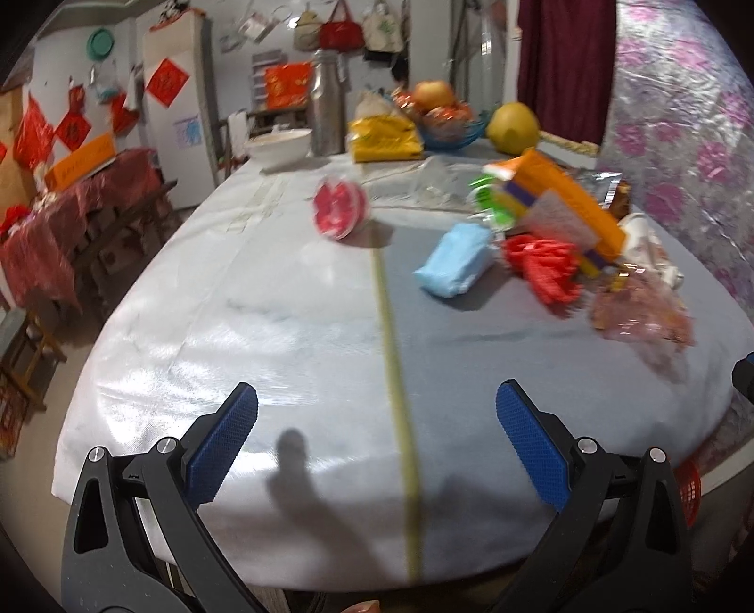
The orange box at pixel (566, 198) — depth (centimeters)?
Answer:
around 16.5 cm
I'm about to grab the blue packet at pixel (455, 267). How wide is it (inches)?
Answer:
around 1.4 in
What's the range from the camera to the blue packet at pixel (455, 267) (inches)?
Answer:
around 7.1 in
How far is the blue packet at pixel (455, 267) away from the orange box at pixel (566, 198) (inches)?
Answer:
around 3.9 in
